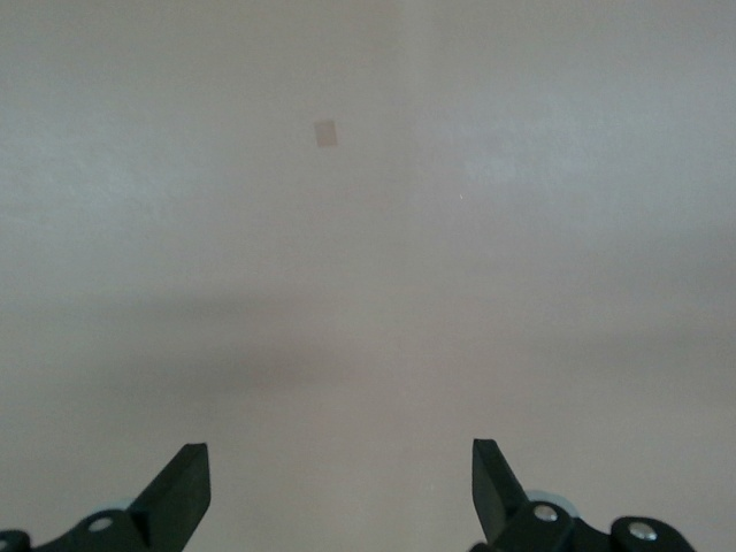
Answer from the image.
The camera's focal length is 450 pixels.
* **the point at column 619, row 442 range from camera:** 57.6 cm
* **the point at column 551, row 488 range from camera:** 58.7 cm
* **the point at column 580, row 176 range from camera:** 52.3 cm
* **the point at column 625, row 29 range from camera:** 49.7 cm
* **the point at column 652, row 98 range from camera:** 50.9 cm
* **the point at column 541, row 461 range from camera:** 58.1 cm
